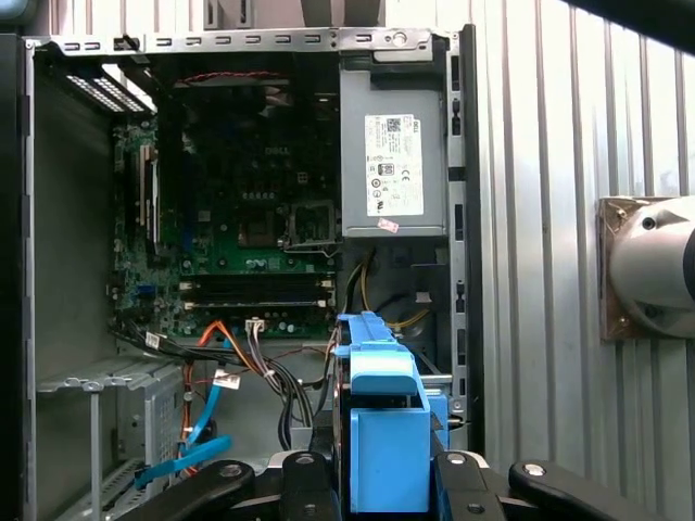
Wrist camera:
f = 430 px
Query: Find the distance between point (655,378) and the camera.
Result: about 48.4 cm
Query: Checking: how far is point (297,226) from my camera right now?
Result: about 46.7 cm
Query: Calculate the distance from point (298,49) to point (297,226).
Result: about 19.0 cm
